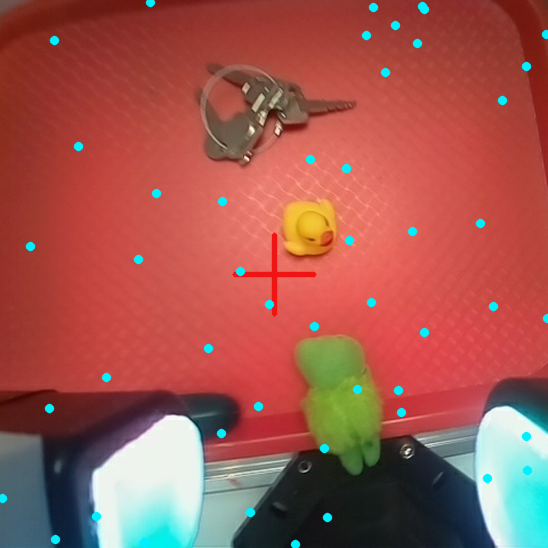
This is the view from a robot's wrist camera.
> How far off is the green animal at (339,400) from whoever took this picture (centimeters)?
19.2
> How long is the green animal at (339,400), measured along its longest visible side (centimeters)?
7.5
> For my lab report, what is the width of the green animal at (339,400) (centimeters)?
4.0
